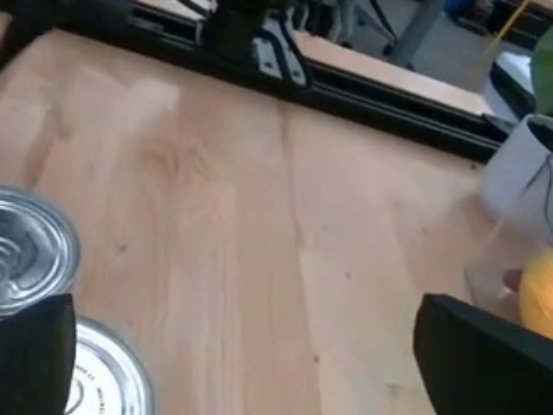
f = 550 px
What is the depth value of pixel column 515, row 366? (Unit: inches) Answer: 3.2 inches.
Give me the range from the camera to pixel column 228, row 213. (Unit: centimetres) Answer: 39.9 centimetres.
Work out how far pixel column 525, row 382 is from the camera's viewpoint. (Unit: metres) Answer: 0.080 metres.
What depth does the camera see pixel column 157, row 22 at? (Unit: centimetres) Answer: 53.6 centimetres.
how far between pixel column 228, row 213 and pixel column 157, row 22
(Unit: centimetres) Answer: 24.9 centimetres.
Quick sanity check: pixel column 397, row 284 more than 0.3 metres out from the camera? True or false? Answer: True.
